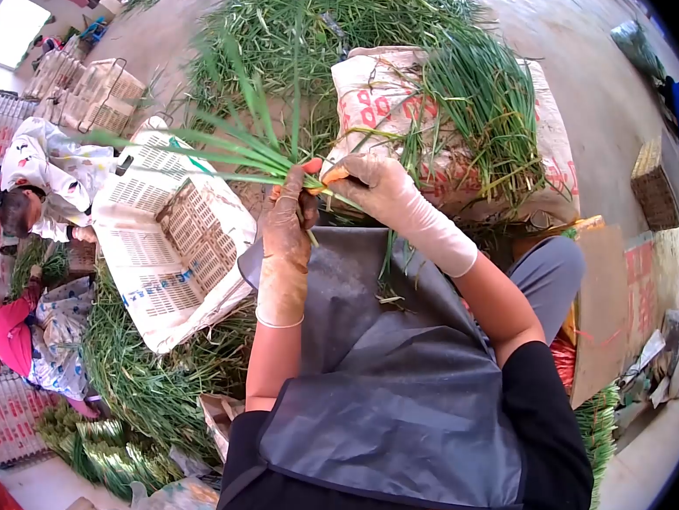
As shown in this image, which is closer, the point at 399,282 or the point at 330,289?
the point at 330,289

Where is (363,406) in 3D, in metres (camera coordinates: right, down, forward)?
(0.028, 0.159, 0.251)

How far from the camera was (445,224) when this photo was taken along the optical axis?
0.972ft

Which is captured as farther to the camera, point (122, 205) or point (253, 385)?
point (122, 205)

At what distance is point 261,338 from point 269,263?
11.5cm

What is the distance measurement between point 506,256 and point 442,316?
586mm

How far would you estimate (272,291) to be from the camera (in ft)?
1.044

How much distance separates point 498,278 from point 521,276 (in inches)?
9.25

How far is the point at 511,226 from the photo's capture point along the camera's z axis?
2.723 ft

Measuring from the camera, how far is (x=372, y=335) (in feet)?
1.506

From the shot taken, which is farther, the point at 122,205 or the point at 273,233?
the point at 122,205

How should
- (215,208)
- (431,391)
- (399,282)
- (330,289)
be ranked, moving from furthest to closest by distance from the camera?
1. (215,208)
2. (399,282)
3. (330,289)
4. (431,391)

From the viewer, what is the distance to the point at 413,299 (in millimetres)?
503

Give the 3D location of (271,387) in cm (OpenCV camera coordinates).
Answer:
(-9.4, 19.0, 34.0)

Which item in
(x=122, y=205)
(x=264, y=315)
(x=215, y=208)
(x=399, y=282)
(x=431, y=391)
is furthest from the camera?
(x=122, y=205)

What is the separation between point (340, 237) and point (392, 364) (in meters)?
0.245

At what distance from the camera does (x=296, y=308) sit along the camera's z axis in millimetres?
341

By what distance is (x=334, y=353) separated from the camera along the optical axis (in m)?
0.437

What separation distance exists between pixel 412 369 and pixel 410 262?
0.712 ft

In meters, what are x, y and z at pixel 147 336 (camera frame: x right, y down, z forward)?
(-0.562, 0.241, 0.614)

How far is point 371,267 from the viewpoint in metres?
0.520

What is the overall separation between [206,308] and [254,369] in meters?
0.330

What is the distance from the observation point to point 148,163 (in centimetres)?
79.2
